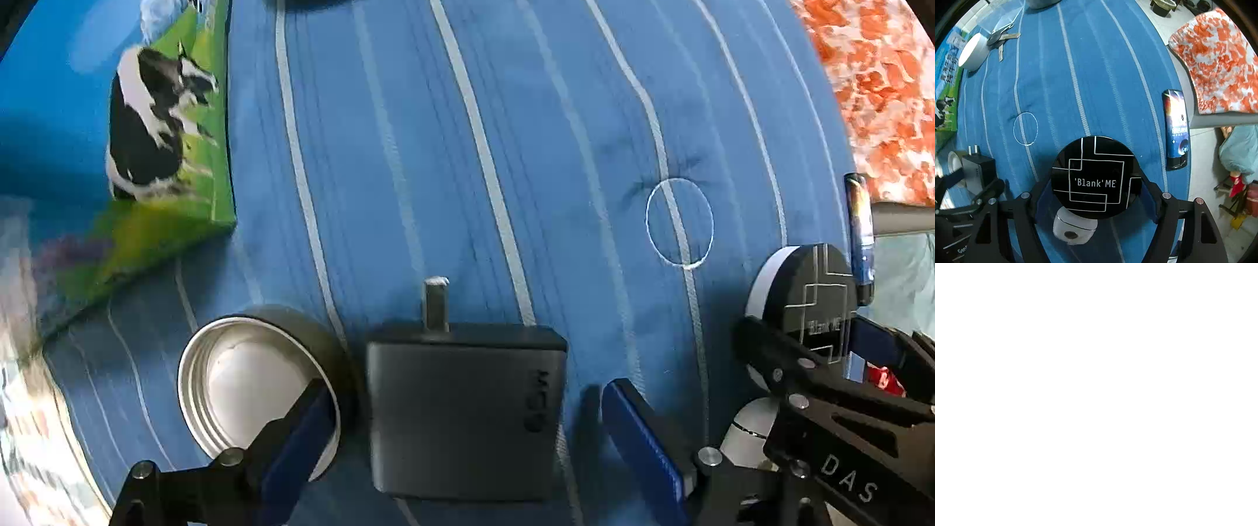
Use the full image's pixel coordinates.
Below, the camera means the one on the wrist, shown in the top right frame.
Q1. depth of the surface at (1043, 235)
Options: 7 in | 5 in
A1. 5 in

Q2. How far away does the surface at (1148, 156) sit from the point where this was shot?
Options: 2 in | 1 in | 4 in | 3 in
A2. 4 in

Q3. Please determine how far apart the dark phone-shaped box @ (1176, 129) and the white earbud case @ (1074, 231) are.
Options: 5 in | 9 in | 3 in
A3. 5 in

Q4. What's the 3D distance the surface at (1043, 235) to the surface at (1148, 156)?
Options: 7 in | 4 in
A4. 7 in

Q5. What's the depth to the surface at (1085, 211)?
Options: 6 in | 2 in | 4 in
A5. 4 in

